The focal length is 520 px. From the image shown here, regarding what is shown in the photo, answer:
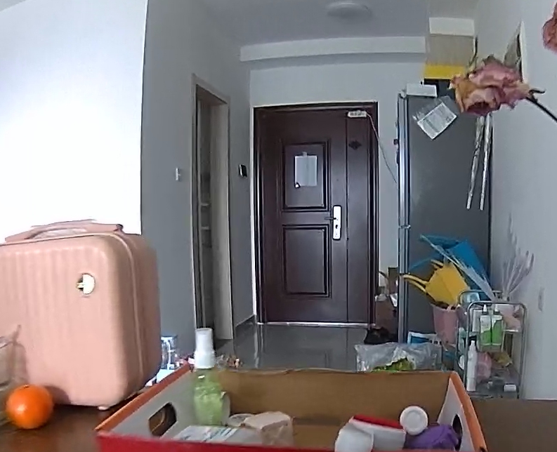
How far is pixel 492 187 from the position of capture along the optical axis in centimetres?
298.8

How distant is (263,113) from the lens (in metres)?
5.112

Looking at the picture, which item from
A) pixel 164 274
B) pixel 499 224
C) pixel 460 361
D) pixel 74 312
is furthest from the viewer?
pixel 164 274

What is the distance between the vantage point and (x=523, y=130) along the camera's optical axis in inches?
85.78

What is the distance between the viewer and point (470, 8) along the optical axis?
11.060 ft

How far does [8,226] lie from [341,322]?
3136mm

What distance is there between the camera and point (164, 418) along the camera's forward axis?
547 mm

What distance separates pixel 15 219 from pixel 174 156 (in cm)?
114.3

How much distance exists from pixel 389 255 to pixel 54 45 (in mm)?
3413

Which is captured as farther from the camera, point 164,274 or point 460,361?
point 164,274

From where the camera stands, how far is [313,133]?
16.470 ft

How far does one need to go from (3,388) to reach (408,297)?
9.069 ft

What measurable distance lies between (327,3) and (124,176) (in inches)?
81.72

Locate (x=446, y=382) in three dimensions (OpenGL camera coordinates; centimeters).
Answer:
(19.6, -17.8, -56.7)

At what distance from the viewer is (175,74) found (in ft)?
11.427

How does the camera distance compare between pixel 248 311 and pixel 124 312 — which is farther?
pixel 248 311

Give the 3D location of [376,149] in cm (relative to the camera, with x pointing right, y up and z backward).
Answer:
(89.6, 74.1, -488.1)

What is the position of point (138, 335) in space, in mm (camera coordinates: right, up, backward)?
(-194, -143, -690)

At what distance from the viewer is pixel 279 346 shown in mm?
4124

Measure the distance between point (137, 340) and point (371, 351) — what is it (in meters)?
2.392

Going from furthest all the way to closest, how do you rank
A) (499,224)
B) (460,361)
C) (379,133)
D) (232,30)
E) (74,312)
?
(379,133)
(232,30)
(499,224)
(460,361)
(74,312)

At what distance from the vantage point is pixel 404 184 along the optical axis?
314.2 cm
